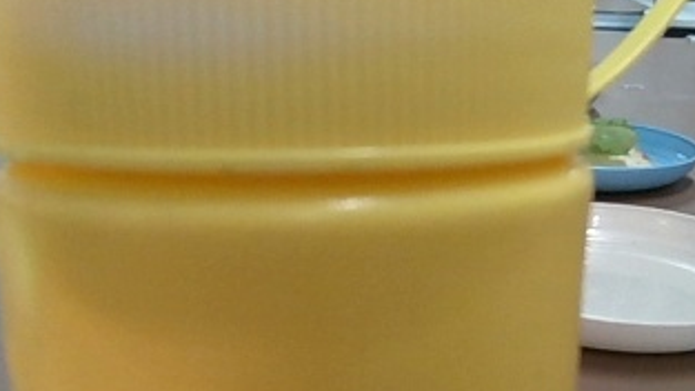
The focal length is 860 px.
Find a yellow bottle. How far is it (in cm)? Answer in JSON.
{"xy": [289, 69], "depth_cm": 6.5}
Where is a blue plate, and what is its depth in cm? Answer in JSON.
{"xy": [682, 149], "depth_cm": 76.4}
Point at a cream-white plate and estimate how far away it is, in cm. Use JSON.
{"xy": [673, 283], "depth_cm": 50.0}
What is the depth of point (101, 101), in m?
0.068
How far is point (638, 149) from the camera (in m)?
0.767
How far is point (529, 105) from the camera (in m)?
0.073
